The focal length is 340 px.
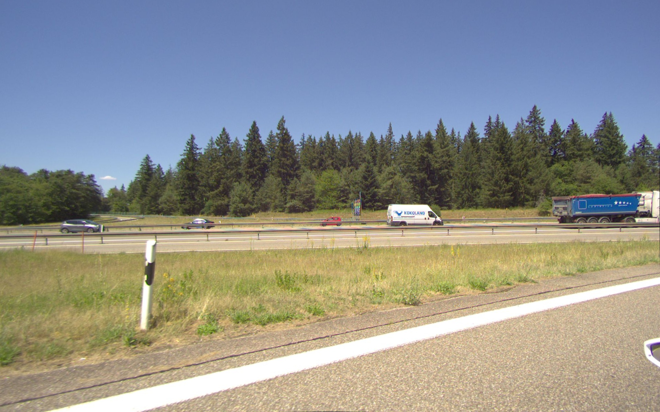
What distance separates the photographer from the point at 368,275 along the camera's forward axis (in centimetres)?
682

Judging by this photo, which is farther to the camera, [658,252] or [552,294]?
[658,252]

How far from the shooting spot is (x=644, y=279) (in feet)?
24.3

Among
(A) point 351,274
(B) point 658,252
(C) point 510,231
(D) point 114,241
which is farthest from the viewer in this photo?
(C) point 510,231

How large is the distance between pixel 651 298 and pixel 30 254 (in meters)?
18.5

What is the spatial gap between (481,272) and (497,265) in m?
0.86

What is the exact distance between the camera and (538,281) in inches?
276

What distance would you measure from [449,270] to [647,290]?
3546 mm

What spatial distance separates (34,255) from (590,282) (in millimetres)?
17868

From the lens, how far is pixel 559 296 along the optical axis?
571 cm

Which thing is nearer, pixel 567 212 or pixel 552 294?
pixel 552 294

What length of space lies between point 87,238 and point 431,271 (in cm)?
3302

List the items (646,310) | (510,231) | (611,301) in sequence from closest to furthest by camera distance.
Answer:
(646,310)
(611,301)
(510,231)

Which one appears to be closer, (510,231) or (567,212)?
(510,231)

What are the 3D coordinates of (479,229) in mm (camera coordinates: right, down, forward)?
(14581, 2008, 33668)

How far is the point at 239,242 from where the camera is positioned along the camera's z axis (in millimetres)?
22957

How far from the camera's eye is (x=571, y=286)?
660 cm

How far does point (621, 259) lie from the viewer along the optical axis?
1009cm

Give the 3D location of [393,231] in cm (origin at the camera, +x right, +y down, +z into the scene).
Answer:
(583, 216, 3265)

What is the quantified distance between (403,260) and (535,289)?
3.69 meters

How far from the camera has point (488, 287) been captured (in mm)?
6431

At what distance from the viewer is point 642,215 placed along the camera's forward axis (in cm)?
3614

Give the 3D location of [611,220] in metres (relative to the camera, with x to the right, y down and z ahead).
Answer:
(25.53, 1.03, 30.99)
